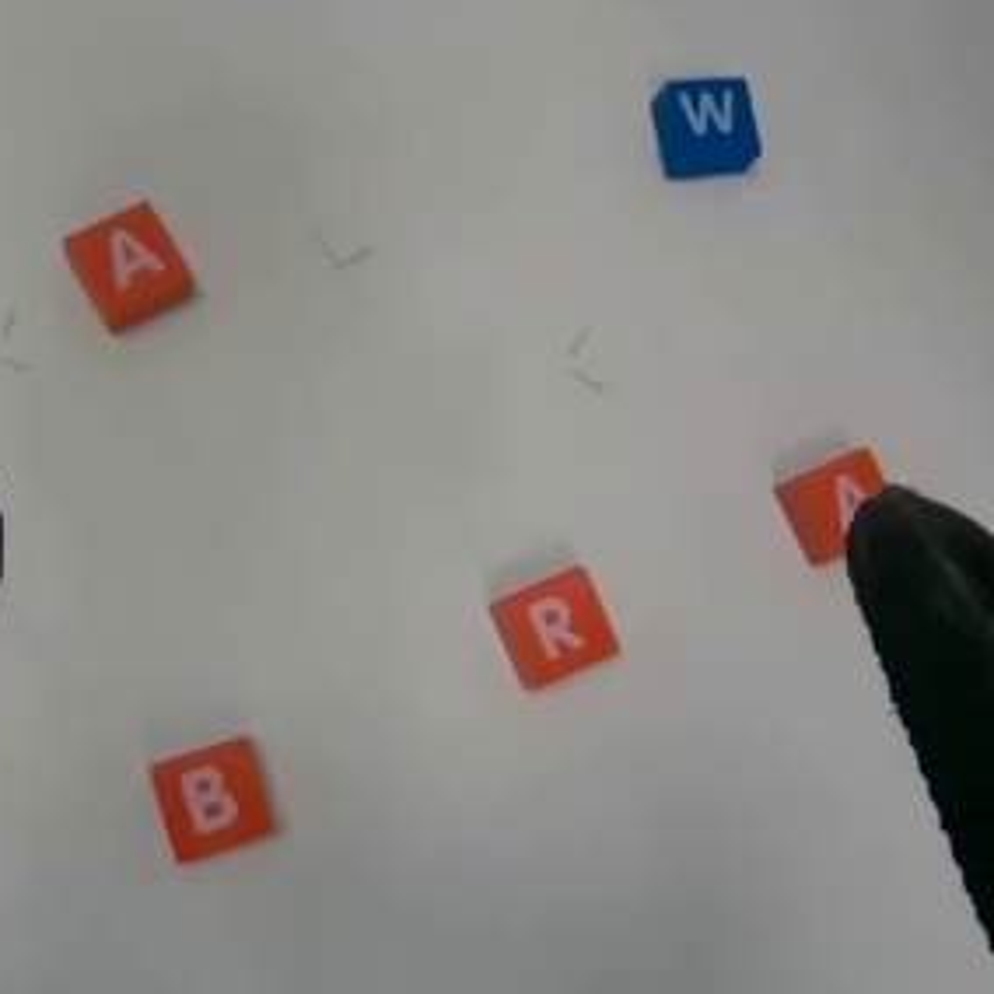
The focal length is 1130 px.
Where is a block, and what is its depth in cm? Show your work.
Position in the image: (127, 264)
Opposite edges: (108, 221), (153, 312)
Size in the image = √((153 − 108)² + (312 − 221)²) = 102 px
Physical size ≈ 3.1 cm
Distance = focal length × physical size / size in the image = 1130 × 3.1 / 102 = 34.3 cm
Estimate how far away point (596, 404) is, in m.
0.376
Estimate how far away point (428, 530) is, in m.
0.360
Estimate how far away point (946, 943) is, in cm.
35.9
